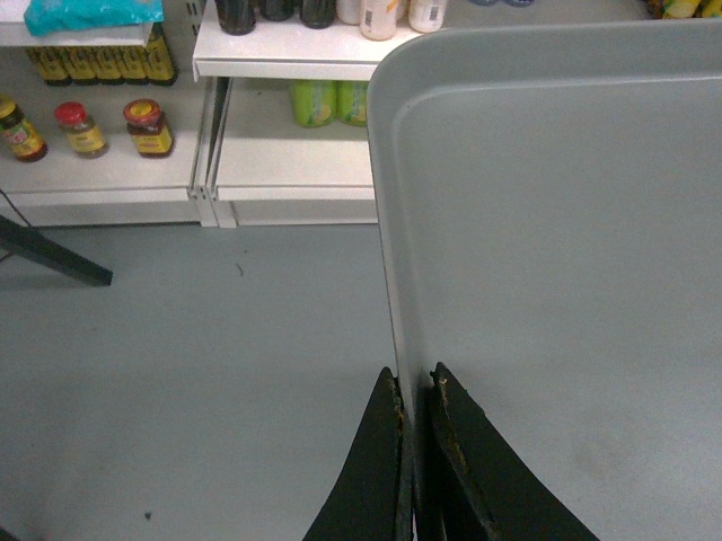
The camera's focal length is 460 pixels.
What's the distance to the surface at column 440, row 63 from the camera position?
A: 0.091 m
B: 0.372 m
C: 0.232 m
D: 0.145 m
D: 0.145 m
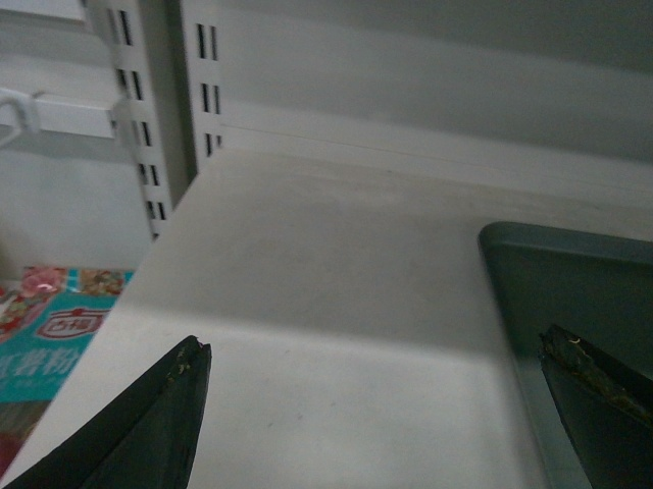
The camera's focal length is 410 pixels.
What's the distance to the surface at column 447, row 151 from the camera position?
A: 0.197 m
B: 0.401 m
B: 0.401 m
